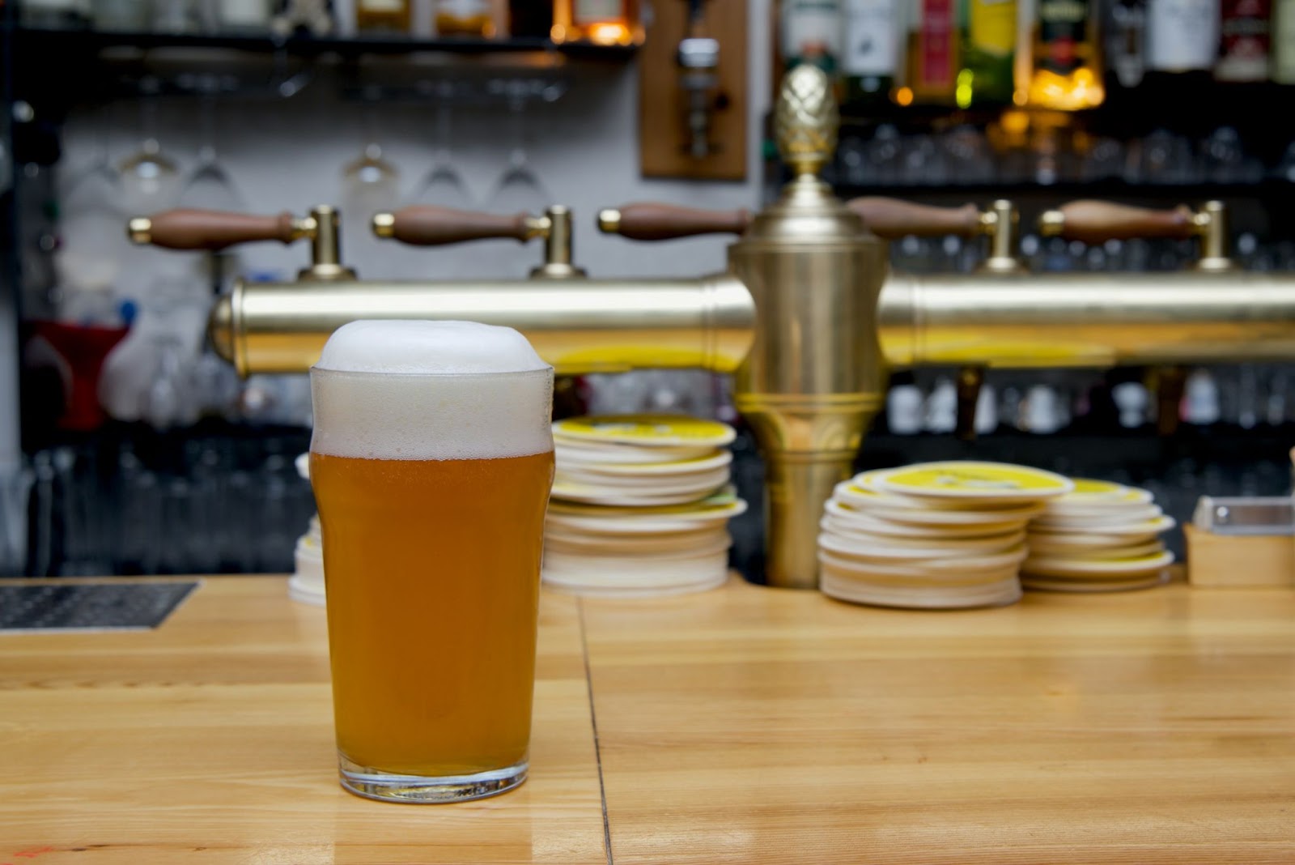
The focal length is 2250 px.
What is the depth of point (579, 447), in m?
1.228
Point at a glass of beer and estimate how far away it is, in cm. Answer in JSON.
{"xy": [431, 551], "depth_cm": 85.2}
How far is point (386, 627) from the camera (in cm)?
85.5
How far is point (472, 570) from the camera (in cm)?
85.5
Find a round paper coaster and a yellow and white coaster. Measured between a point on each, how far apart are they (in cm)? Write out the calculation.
Round paper coaster: at (926, 512), depth ≈ 116.9 cm
Yellow and white coaster: at (973, 480), depth ≈ 120.3 cm
Offset in the image plane ≈ 3.3 cm
Depth offset = 120.3 − 116.9 = 3.4 cm
Distance = √(offset in the image plane² + depth offset²) = √(3.3² + 3.4²) = 4.7 cm
